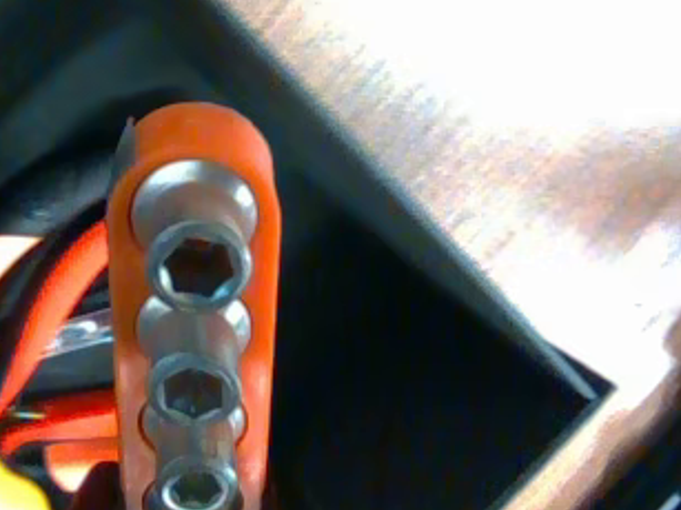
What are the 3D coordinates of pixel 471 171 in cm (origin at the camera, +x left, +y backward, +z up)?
(-4.0, -23.8, 2.6)

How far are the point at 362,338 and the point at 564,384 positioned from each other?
67mm

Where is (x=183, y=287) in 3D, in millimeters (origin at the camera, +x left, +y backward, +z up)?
(15, -68, -3)

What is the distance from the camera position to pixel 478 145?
23.6 centimetres

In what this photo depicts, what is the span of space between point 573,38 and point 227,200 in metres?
0.199

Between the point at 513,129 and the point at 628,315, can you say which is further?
the point at 628,315

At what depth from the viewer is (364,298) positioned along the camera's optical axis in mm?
229

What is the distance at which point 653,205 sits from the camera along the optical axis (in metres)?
0.281

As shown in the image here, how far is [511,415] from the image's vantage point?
178mm

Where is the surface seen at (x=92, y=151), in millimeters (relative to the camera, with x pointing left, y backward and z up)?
(63, -176, 26)

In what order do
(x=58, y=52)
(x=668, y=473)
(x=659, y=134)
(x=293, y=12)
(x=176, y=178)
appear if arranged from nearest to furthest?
(x=176, y=178), (x=58, y=52), (x=293, y=12), (x=659, y=134), (x=668, y=473)

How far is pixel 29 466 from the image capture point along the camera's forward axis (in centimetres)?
18.0

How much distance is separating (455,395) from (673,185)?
14.1 cm

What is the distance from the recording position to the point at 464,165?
23.7cm

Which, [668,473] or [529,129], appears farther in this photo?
[668,473]

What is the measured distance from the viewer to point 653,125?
0.878 ft

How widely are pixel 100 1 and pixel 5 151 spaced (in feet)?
0.144

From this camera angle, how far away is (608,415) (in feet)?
1.032

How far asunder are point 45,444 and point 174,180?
141 millimetres

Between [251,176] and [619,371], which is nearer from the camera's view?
[251,176]

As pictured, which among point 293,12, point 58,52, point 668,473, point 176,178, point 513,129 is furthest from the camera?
point 668,473

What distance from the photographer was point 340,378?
22.1cm

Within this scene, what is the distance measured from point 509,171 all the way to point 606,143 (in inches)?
1.54
